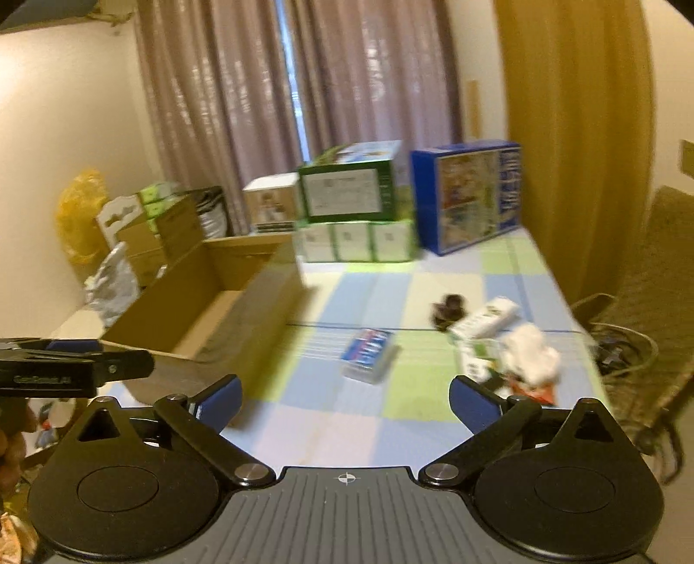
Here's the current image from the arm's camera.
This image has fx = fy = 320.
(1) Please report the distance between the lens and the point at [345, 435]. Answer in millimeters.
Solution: 373 millimeters.
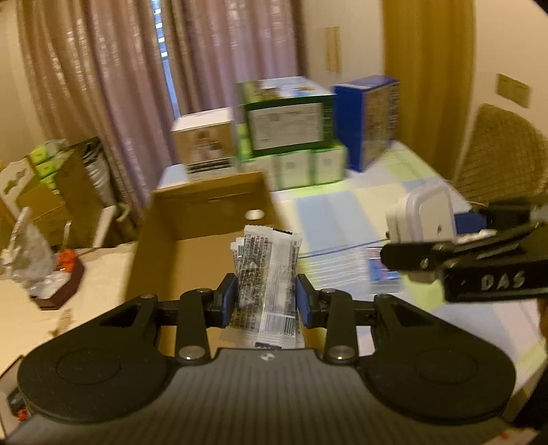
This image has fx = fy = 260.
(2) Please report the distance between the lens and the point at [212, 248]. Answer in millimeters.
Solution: 493 millimeters.
